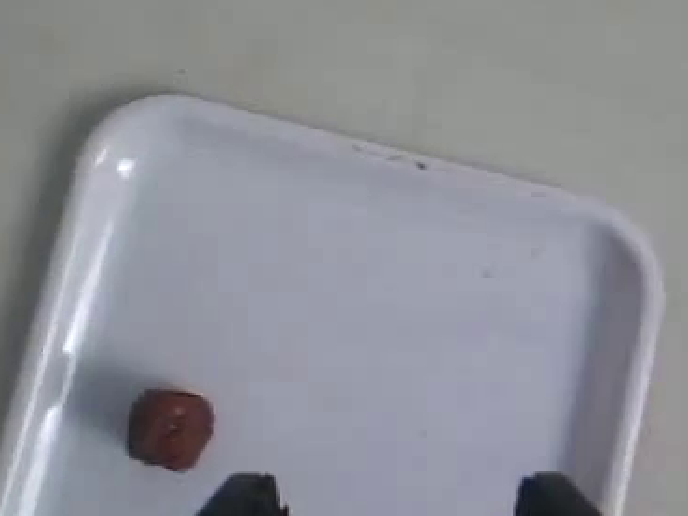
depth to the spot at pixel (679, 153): 304 millimetres
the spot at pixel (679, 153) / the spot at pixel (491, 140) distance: 63 millimetres
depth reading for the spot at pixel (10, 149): 317 millimetres
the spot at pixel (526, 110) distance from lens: 309 millimetres
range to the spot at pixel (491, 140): 308 millimetres
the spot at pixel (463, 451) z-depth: 294 millimetres
